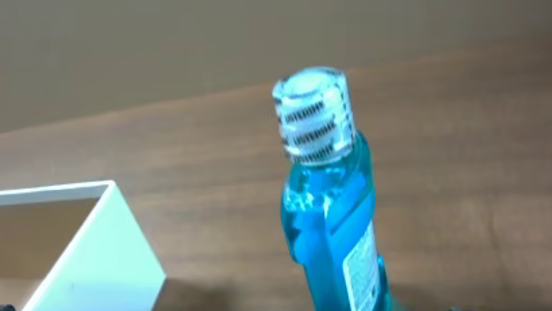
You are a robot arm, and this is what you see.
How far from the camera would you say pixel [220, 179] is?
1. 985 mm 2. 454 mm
2. 454 mm
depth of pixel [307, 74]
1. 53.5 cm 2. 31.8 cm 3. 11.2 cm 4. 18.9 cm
4. 18.9 cm
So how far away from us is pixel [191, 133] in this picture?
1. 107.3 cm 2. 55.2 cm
2. 55.2 cm
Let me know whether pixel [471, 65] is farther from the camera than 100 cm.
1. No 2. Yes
1. No
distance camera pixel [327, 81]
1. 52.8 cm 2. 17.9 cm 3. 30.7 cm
2. 17.9 cm
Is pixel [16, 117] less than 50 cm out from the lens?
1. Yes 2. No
2. No
